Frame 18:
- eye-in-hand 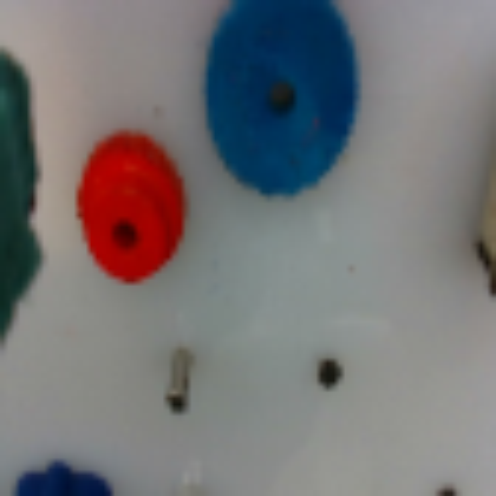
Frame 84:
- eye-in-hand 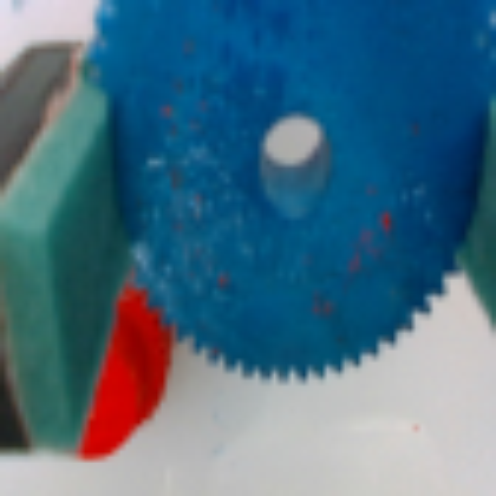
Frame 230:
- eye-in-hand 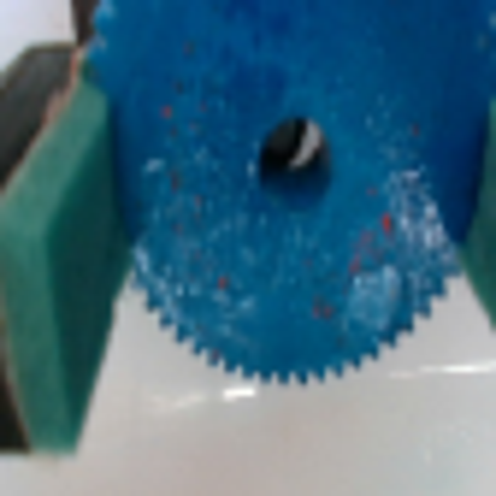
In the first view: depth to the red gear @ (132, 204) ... 27.2cm
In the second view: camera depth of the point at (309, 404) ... 35.3cm
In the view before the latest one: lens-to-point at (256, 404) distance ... 34.8cm
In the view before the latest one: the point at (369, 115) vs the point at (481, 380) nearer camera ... The point at (369, 115)
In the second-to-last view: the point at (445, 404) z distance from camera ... 36.4cm
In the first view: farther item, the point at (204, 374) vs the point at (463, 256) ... The point at (204, 374)
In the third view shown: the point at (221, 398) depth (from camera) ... 42.9cm
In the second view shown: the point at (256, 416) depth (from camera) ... 35.3cm
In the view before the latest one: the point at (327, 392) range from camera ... 34.9cm
